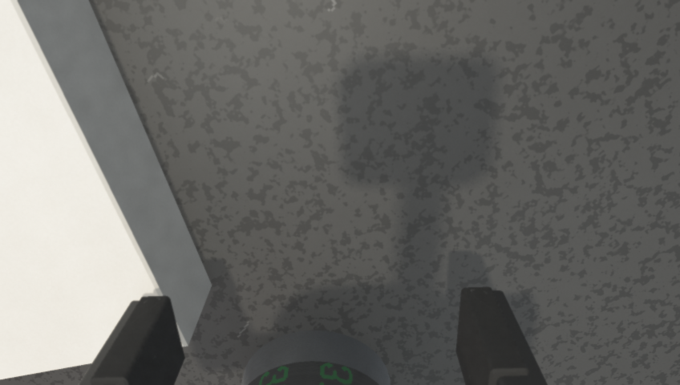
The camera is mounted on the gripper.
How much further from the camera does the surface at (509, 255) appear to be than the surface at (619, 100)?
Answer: I'd say 2.4 cm.
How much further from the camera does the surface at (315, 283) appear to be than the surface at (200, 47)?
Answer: I'd say 3.6 cm.
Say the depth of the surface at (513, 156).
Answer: Somewhere near 14.4 cm.
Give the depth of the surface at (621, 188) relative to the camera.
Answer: Somewhere near 14.9 cm.
